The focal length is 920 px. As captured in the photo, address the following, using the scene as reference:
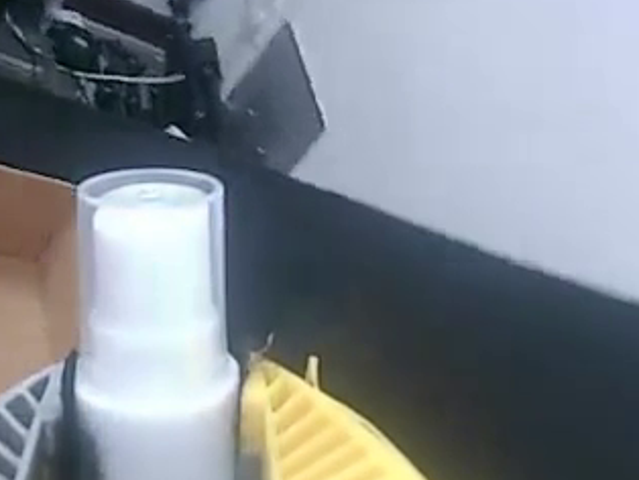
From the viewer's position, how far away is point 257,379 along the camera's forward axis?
0.409ft

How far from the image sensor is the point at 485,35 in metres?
1.049

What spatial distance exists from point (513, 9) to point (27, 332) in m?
0.770

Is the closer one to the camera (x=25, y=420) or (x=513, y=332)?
(x=25, y=420)

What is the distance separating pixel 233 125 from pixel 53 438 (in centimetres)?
138.2

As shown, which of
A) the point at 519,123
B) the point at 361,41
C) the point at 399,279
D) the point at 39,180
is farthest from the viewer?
the point at 361,41

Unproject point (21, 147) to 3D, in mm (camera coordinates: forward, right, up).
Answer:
(457, -152, 47)

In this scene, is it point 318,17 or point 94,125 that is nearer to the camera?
point 94,125

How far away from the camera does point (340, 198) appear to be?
60.9 cm

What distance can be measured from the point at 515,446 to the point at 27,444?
1.560 feet

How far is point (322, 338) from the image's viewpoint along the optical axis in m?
0.505

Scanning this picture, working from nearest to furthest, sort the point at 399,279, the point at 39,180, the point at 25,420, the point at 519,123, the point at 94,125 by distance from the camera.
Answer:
the point at 25,420
the point at 39,180
the point at 94,125
the point at 399,279
the point at 519,123

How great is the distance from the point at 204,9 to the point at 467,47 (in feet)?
2.186

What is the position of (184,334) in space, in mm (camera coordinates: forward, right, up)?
(118, -17, -12)

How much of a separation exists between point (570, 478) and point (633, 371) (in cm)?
15.7

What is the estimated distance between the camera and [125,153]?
504 millimetres

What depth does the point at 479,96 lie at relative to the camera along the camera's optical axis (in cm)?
104.9

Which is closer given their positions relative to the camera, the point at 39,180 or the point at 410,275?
the point at 39,180

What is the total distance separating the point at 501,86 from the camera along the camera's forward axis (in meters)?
1.022

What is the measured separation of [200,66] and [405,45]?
0.509 meters

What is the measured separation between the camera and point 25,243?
1.288ft

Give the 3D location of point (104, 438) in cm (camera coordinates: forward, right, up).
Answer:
(11.8, -2.8, -2.6)

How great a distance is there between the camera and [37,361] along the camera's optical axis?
37.5 centimetres
